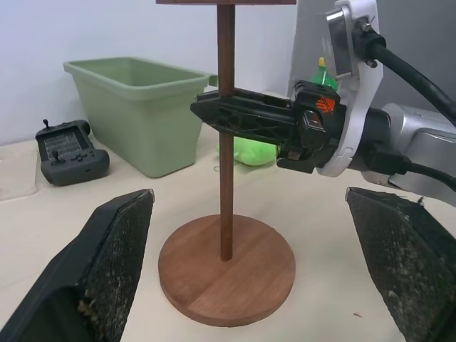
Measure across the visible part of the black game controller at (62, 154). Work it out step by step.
True span ~ 9.1 cm
Edge pixels: (41, 158), (95, 148)
Span in pixels = sqrt((95 - 41)**2 + (158 - 148)**2) = 55 px
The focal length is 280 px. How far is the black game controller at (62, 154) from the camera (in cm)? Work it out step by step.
Distance from the camera = focal length * true span / span in pixels = 280 * 9.1 / 55 = 46.3 cm
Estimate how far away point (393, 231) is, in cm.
7.4
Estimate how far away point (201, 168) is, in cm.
47.3
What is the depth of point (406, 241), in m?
0.069
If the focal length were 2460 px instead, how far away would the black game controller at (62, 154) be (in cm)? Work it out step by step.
Distance from the camera = focal length * true span / span in pixels = 2460 * 9.1 / 55 = 407.0 cm
